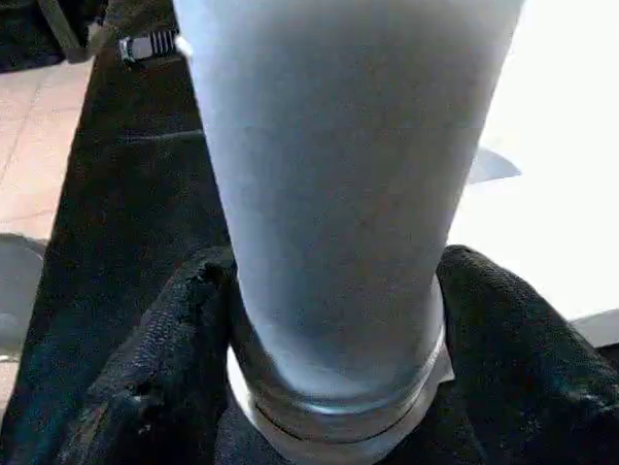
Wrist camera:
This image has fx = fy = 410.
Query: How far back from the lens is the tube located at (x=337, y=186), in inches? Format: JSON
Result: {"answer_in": 2.2}
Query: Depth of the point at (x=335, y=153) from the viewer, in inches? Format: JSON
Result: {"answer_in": 2.1}
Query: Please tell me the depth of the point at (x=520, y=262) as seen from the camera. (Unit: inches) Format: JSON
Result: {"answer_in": 6.1}
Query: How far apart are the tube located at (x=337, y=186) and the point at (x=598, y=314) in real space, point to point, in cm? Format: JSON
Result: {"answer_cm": 13.9}
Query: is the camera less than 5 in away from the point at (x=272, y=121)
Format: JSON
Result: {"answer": true}
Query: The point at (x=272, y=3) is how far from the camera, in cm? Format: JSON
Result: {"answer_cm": 4.2}
